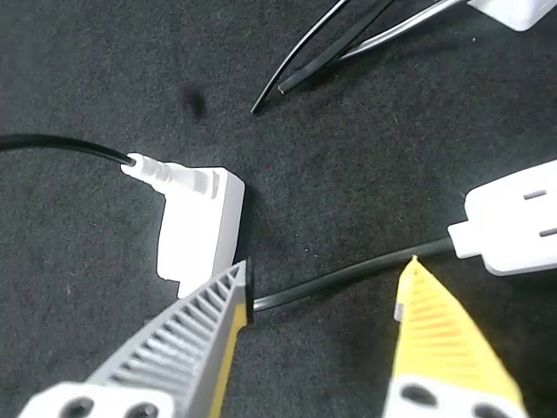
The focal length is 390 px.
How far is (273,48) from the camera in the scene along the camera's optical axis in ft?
0.640

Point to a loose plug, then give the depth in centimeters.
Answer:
(202,230), 16.1 centimeters

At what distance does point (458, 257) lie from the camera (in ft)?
0.458

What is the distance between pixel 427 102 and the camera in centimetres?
15.9

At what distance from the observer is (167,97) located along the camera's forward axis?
21.2cm

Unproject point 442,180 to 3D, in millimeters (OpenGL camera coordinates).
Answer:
(65, 9, -149)

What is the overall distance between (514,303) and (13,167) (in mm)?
269

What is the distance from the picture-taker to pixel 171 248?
0.550 ft

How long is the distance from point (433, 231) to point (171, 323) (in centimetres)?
9.9

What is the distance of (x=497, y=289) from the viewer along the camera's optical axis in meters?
0.133

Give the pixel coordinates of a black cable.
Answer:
(348, 274)

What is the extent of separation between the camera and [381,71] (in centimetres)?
17.0

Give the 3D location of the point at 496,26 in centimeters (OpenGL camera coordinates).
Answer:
(9.0, 7.0, -15.7)

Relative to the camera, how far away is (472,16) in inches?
6.36

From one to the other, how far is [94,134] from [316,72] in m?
0.131

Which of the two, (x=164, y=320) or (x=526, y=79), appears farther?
(x=526, y=79)

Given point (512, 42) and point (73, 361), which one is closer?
point (512, 42)

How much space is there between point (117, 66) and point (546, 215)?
223mm

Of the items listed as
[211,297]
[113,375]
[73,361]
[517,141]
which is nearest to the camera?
[113,375]
